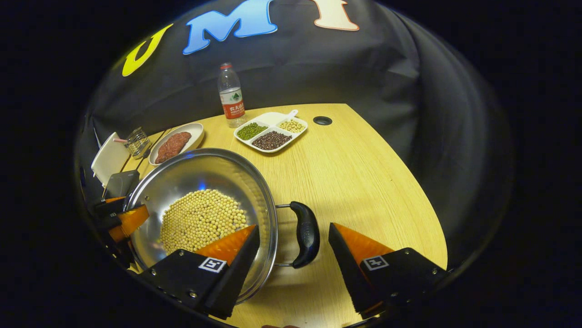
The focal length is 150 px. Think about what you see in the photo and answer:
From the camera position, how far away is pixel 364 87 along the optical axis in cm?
42.4

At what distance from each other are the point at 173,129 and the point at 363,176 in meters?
0.723

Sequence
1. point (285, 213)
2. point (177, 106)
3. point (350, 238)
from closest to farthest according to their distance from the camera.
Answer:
point (350, 238)
point (285, 213)
point (177, 106)

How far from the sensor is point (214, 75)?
1.172 feet

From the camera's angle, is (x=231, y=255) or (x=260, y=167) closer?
(x=231, y=255)

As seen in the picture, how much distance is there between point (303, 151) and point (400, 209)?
0.227 meters

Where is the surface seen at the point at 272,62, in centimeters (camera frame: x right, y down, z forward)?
(-6.3, -39.3, 35.7)

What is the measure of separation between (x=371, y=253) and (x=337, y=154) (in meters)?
0.237

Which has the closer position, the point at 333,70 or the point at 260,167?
the point at 260,167

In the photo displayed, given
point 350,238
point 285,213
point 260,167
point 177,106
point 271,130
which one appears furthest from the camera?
point 177,106

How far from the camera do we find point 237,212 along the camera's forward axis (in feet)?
0.640

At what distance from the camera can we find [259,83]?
1.368 ft

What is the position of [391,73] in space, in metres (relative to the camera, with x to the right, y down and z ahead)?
(0.384, -0.411, 0.345)

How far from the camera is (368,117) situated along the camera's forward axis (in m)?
0.503

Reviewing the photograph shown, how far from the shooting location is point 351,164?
0.266 meters

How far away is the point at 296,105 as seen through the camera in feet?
1.613

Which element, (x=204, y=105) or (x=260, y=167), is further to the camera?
(x=204, y=105)

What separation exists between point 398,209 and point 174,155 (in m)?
0.526

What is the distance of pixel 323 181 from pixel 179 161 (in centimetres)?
26.3

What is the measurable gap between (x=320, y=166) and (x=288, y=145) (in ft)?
0.317

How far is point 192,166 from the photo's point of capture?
216 millimetres

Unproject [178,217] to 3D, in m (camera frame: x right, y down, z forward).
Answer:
(-0.199, 0.100, 0.184)

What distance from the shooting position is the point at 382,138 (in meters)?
0.324
